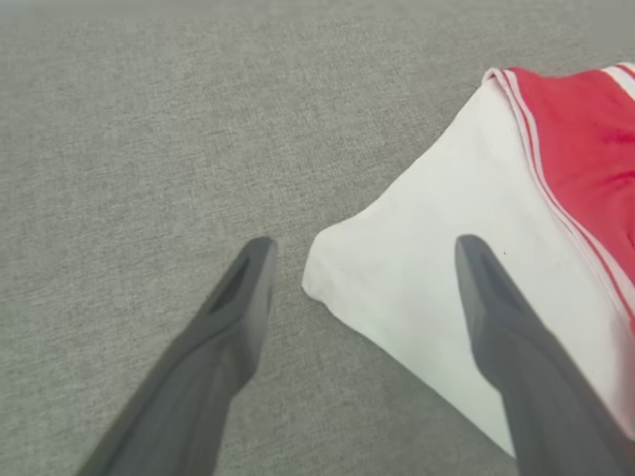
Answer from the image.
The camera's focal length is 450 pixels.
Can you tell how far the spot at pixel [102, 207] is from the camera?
205 millimetres.

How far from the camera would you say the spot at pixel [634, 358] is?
146 millimetres.

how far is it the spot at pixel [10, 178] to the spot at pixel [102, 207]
47 millimetres.

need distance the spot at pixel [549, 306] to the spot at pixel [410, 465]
75 millimetres.

